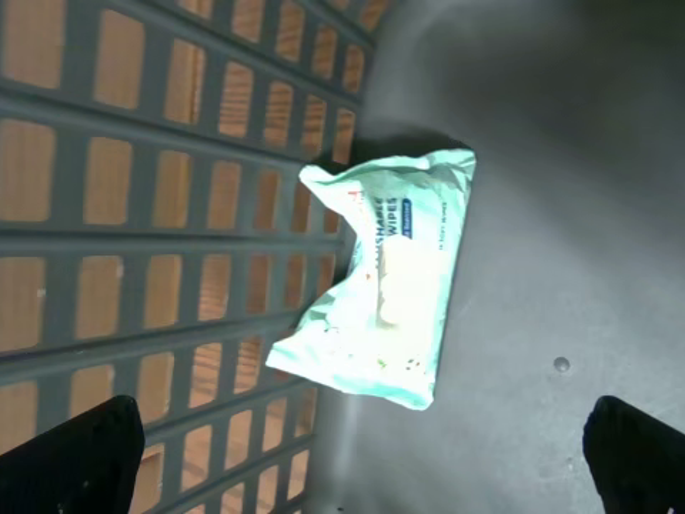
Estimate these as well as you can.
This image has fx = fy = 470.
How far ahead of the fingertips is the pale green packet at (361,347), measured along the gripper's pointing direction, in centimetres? 10.2
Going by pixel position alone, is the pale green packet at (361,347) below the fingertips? no
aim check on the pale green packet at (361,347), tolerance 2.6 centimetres no
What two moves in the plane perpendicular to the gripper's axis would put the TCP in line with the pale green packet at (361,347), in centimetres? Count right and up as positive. (0.1, -5.8)
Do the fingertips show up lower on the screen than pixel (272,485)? no
